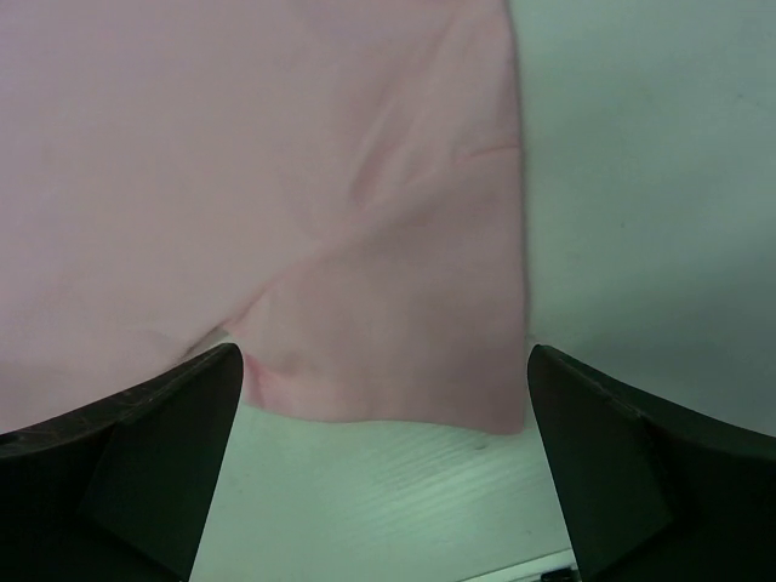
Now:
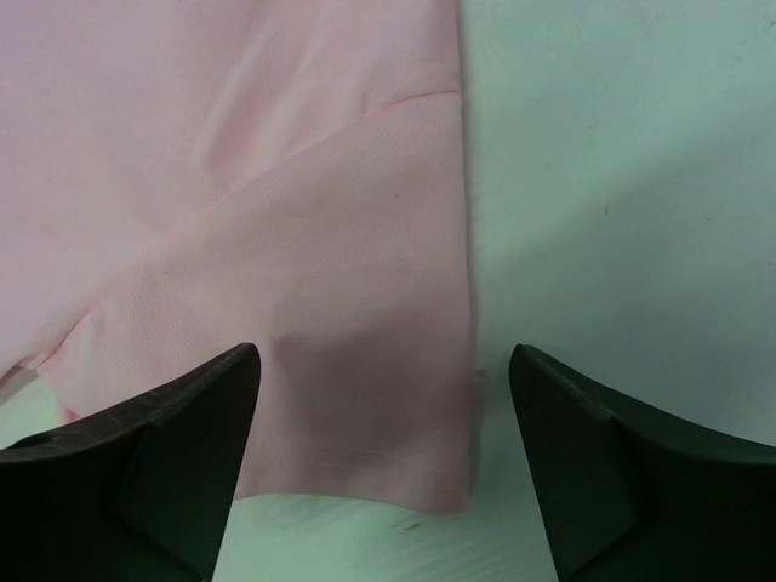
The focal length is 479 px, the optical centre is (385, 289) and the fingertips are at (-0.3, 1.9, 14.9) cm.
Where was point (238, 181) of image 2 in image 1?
[370, 204]
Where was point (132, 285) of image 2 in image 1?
[296, 274]
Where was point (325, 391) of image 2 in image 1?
[421, 349]
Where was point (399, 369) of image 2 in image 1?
[473, 335]
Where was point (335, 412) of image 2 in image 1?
[427, 364]
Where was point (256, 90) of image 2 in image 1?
[383, 143]
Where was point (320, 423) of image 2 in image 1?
[415, 373]
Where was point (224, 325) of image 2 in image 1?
[355, 303]
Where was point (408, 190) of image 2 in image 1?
[482, 212]
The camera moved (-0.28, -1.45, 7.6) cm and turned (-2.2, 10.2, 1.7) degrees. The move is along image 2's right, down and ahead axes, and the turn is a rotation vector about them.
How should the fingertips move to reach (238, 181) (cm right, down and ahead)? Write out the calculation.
Same point in image 1: (370, 204)
Lens distortion: small
With the camera's turn undone = (370, 204) rotated by (2.2, -10.2, -1.7) degrees = (280, 185)
Shift in x = 280 - 238 = 42 px
Pixels from centre = 280 - 385 = -105 px
Depth = (focal length × move right - pixels from centre × move ahead) / shift = (479 × (-0.28) - (-105) × 7.6) / 42 = (-134.12 - (-798)) / 42 = 663.88 / 42 = 15.8 cm
Right of the camera = (x - centre x) × depth / focal length = (238 - 385) × 15.8 / 479 = -4.8 cm
Down from the camera = (y - centre y) × depth / focal length = (181 - 289) × 15.8 / 479 = -3.6 cm
Offset = (right, down, depth) - fingertips = (-4.8, -3.6, 15.8) - (-0.3, 1.9, 14.9) = (-4.5, -5.5, 0.9) cm
Would closing now pinch that exact spot? no
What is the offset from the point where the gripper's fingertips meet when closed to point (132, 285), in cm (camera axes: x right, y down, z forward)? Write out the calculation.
Same point in image 1: (296, 274)
Lens distortion: small
With the camera's turn undone = (296, 274) rotated by (2.2, -10.2, -1.7) degrees = (203, 258)
Shift in x = 203 - 132 = 71 px
Pixels from centre = 203 - 385 = -182 px
Depth = (focal length × move right - pixels from centre × move ahead) / shift = (479 × (-0.28) - (-182) × 7.6) / 71 = (-134.12 - (-1383.2)) / 71 = 1249.08 / 71 = 17.6 cm
Right of the camera = (x - centre x) × depth / focal length = (132 - 385) × 17.6 / 479 = -9.3 cm
Down from the camera = (y - centre y) × depth / focal length = (285 - 289) × 17.6 / 479 = -0.1 cm
Offset = (right, down, depth) - fingertips = (-9.3, -0.1, 17.6) - (-0.3, 1.9, 14.9) = (-9.0, -2.0, 2.7) cm
Would closing now pinch that exact spot? no
